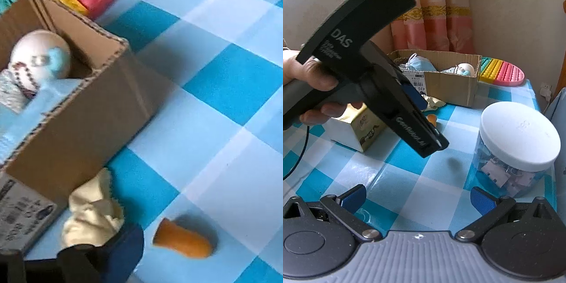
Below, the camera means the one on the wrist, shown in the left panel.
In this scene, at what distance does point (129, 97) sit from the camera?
0.199 m

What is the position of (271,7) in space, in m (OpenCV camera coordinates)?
(0.104, -0.114, 0.255)

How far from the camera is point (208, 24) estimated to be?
0.871 ft

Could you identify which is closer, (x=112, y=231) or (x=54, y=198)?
(x=112, y=231)

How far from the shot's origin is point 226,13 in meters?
0.266

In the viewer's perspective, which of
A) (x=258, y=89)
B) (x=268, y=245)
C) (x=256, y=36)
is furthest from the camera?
(x=256, y=36)

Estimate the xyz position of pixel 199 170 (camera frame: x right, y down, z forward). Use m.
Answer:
(0.034, 0.017, 0.200)

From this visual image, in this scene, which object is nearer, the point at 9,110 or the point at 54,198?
the point at 54,198

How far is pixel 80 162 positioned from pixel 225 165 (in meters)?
0.085

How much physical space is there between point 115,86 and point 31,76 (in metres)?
0.075

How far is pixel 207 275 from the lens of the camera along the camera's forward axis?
16.8 centimetres

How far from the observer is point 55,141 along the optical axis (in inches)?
6.93

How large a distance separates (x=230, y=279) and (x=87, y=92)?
0.398ft

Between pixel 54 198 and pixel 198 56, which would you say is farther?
pixel 198 56

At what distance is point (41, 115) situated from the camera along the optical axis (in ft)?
0.665

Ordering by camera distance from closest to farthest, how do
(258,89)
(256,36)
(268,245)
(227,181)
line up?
(268,245) < (227,181) < (258,89) < (256,36)

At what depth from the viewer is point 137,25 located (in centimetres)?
29.2

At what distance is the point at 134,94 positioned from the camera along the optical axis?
7.93 inches

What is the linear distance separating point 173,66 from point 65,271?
0.191 m

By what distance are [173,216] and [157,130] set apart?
6.1 cm

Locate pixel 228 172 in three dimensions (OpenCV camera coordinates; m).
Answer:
(0.050, 0.018, 0.193)

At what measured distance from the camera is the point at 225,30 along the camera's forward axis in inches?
10.05

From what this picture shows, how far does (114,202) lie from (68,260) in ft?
0.341
